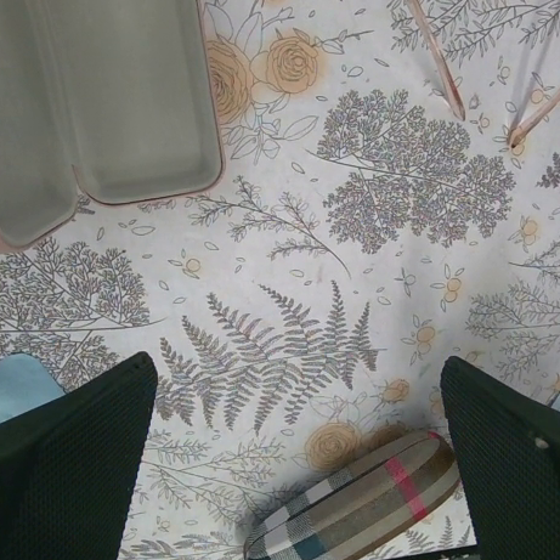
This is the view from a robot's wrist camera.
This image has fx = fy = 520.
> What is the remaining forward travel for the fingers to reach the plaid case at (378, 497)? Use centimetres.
3.4
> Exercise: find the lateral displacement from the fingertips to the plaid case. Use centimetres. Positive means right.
4.7
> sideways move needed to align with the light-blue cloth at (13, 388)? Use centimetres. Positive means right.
-15.4
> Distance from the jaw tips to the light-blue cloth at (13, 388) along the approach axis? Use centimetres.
5.9
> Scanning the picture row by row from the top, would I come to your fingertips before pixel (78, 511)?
yes
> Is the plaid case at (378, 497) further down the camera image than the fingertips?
yes
